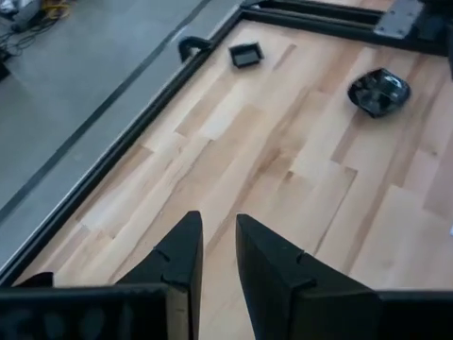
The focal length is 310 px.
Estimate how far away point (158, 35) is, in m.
2.302
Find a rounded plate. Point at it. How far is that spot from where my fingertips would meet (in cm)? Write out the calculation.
Where the fingertips would meet: at (221, 226), depth: about 11.0 cm
Rounded plate: at (379, 92), depth: about 48.2 cm
Forward = object depth - fingertip depth = 48.2 - 11.0 = 37.2 cm
Right of the fingertips: about 28.7 cm
Down from the fingertips: about -14.7 cm
Total distance = sqrt(forward^2 + right^2 + down^2) = sqrt(37.2^2 + 28.7^2 + (-14.7)^2) = 49.2 cm
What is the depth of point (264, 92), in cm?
56.8
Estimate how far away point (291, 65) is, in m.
0.588
